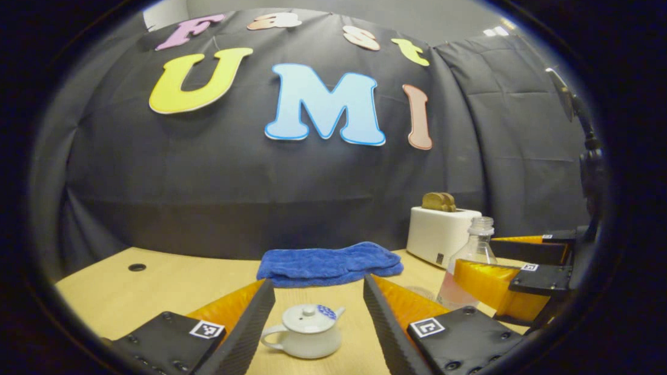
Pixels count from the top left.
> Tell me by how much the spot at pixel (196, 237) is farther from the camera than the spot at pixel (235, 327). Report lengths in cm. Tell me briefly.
by 38.0 centimetres
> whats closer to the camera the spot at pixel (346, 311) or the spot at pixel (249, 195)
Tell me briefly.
The spot at pixel (346, 311), by the look of it.
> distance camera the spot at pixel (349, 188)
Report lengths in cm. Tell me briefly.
About 58.8 centimetres.
